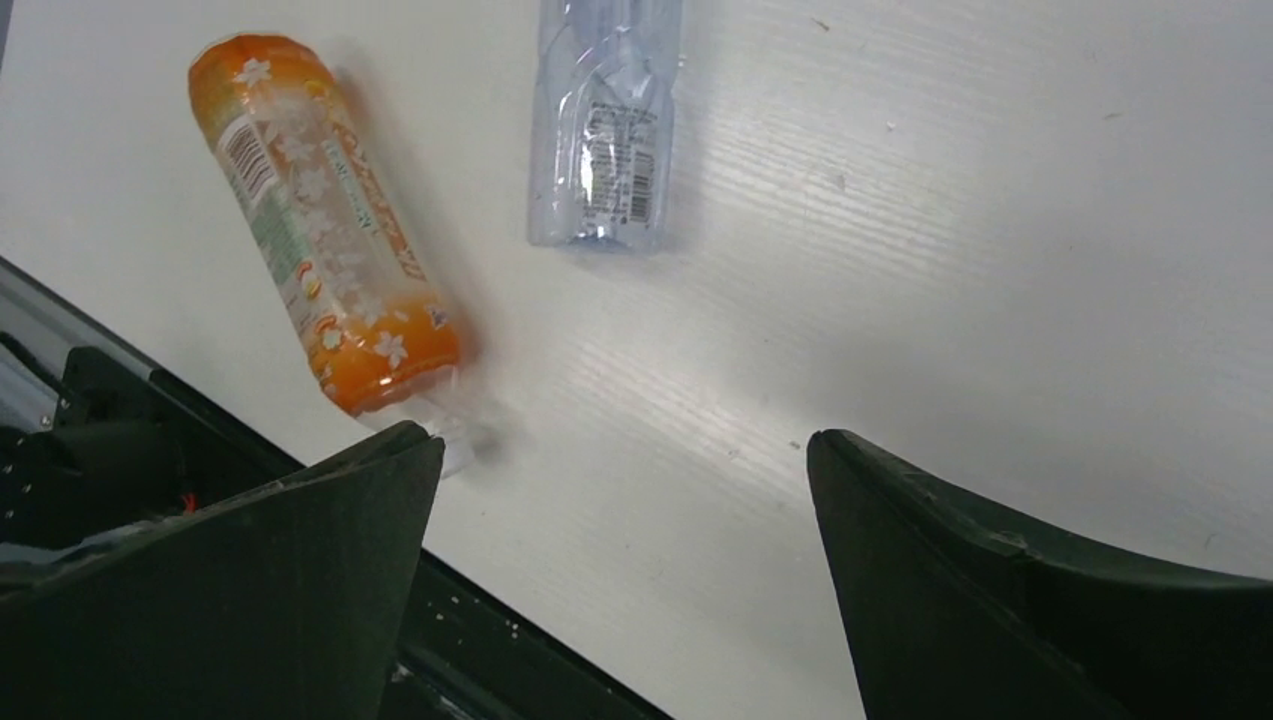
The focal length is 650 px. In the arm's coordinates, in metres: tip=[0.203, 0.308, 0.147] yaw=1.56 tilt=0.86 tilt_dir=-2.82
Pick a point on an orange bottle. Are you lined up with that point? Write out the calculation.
Orange bottle: at (368, 314)
Going straight down, the gripper lands at: (737, 377)
Gap right in the image ~ -0.145 m
Gap up in the image ~ 0.025 m
Image right, in the arm's axes = (cos(yaw), sin(yaw)) = (cos(1.56), sin(1.56)) = (0.011, 1.000)
Image up, in the arm's axes = (-sin(yaw), cos(yaw)) = (-1.000, 0.011)
Move = gap right * image right + gap up * image up = -0.145 * (0.011, 1.000) + 0.025 * (-1.000, 0.011) = (-0.027, -0.145) m
New position = tip + move = (0.203, 0.308) + (-0.027, -0.145) = (0.176, 0.163) m
Length of the move = sqrt((-0.027)**2 + (-0.145)**2) = 0.147 m
Lined up (within 0.02 m)? 0.147 >= 0.02, so no
